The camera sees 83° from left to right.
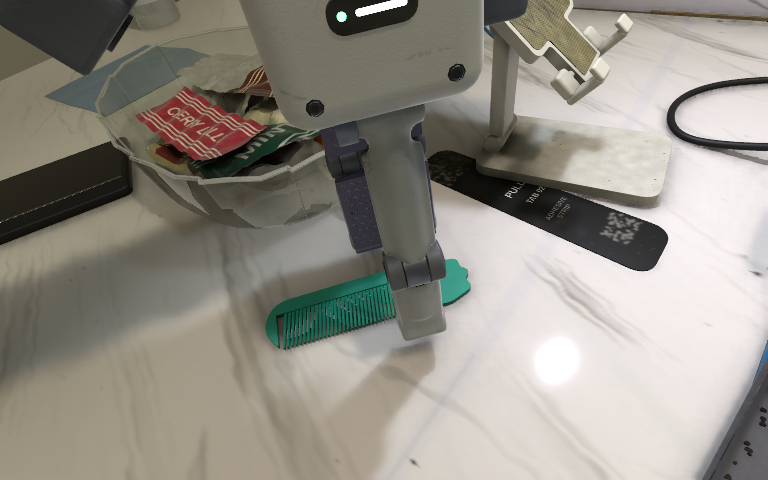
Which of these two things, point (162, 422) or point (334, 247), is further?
point (334, 247)

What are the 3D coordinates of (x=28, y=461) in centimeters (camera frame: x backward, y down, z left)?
(-19.6, 9.9, 15.9)

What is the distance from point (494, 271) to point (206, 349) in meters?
0.15

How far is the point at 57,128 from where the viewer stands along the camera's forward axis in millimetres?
439

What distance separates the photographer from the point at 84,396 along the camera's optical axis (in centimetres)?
21.5

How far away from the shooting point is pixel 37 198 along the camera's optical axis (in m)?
0.34

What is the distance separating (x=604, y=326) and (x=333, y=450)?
0.13 metres

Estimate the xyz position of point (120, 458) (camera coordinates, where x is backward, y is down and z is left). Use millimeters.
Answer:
(-190, 95, 115)

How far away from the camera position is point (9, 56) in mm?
1005

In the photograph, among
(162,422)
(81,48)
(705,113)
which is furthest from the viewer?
(705,113)

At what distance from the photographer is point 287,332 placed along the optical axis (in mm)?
219

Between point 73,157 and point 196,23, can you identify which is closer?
point 73,157

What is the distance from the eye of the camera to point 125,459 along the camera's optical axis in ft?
0.62

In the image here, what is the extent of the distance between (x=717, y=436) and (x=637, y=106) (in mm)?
227

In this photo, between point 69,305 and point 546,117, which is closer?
point 69,305

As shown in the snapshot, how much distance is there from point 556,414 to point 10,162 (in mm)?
494

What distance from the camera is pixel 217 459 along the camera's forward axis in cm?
18.3

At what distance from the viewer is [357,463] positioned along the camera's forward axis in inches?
6.80

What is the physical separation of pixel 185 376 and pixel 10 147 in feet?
1.23

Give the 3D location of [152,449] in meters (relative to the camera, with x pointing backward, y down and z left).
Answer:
(-0.191, 0.091, 0.101)

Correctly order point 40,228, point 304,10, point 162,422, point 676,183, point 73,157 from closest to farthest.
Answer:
point 304,10 < point 162,422 < point 676,183 < point 40,228 < point 73,157

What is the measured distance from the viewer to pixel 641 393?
173 mm

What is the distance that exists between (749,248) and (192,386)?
0.28 meters
